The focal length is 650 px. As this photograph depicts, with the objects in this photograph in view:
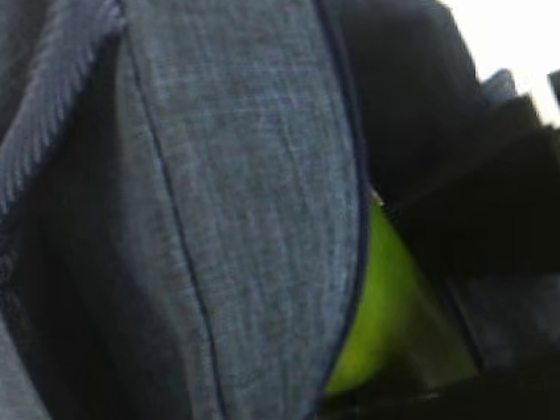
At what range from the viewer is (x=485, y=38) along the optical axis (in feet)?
1.395

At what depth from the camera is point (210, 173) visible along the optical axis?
0.117 meters

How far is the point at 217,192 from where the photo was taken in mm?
117

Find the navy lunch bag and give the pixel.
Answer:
(208, 190)

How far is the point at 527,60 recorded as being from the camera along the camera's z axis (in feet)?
1.437

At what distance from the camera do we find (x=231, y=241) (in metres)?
0.117

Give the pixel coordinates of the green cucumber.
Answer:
(378, 309)
